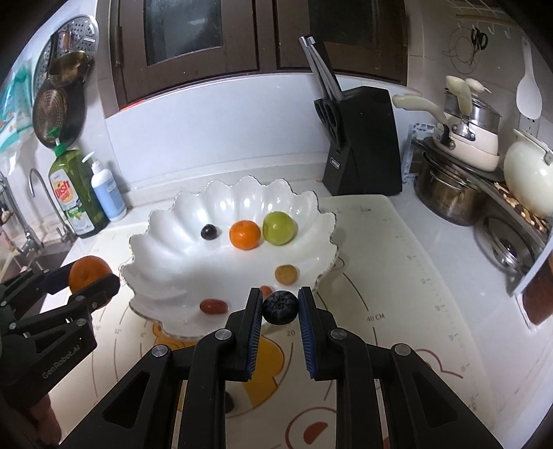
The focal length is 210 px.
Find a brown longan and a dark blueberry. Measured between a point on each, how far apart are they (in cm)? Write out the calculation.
Brown longan: at (286, 274), depth ≈ 25.2 cm
Dark blueberry: at (280, 308), depth ≈ 11.2 cm
Offset in the image plane ≈ 0.9 cm
Depth offset = 25.2 - 11.2 = 14.0 cm
Total distance = √(offset in the image plane² + depth offset²) = √(0.9² + 14.0²) = 14.0 cm
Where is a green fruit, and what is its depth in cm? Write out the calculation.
Location: (279, 228)
Edge pixels: (265, 217), (291, 240)
Size in the image = √((291 - 265)² + (240 - 217)²) = 35 px
True size ≈ 5.0 cm
Depth = focal length · true size / size in the image = 210 · 5.0 / 35 = 30.0 cm
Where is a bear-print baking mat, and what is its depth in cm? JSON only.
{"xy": [397, 311], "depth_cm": 23.0}
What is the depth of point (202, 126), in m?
0.386
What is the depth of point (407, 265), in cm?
28.2
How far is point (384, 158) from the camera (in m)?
0.358
